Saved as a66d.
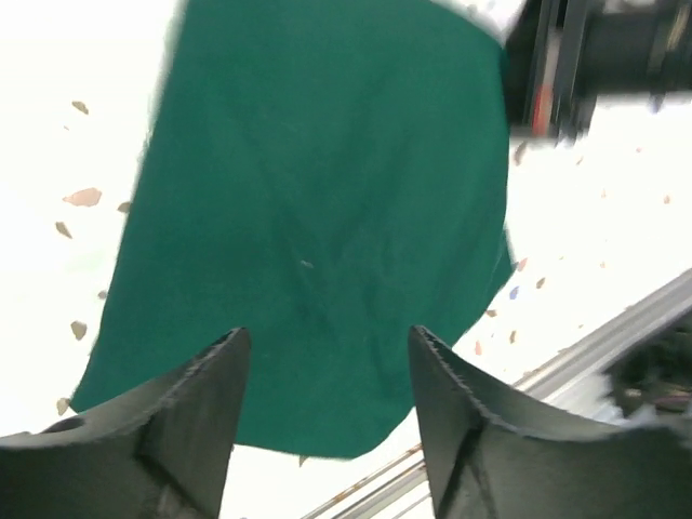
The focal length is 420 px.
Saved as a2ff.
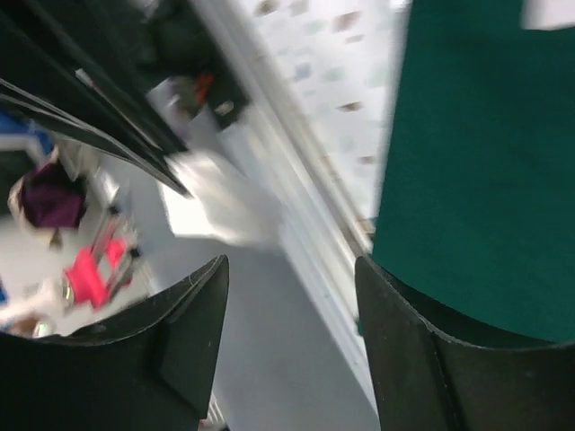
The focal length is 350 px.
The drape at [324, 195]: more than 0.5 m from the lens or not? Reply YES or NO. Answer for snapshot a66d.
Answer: NO
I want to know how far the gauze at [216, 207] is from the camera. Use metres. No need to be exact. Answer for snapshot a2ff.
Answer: 0.13 m
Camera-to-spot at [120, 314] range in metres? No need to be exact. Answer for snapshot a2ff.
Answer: 0.08 m
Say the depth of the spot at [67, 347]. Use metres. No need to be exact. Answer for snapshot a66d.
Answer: 0.25 m
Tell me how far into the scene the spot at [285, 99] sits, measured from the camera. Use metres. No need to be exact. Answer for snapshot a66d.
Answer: 0.26 m
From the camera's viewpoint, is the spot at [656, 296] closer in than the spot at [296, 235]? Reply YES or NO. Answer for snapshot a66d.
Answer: NO
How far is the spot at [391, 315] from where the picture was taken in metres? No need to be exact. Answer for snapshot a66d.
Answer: 0.32 m
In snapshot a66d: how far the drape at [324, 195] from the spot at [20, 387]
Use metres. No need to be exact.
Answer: 0.22 m
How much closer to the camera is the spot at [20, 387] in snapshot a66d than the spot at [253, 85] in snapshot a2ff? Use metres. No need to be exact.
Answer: 0.16 m
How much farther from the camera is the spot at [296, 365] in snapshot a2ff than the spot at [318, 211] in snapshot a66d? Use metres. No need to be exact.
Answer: 0.21 m
